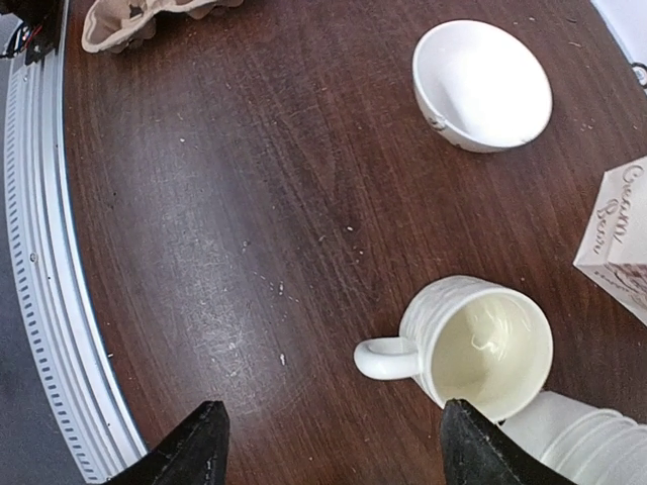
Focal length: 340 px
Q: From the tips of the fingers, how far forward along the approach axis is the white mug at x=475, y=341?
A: 5.7 inches
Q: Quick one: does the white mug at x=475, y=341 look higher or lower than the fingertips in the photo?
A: Higher
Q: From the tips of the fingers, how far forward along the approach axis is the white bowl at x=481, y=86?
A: 9.5 inches
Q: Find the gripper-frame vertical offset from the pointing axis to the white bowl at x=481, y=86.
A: 4.2 inches up
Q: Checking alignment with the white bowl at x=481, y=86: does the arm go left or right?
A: Right
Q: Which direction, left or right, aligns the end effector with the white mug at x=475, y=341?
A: Right
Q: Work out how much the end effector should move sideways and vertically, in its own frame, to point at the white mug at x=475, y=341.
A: 4.8 inches right / 3.8 inches down
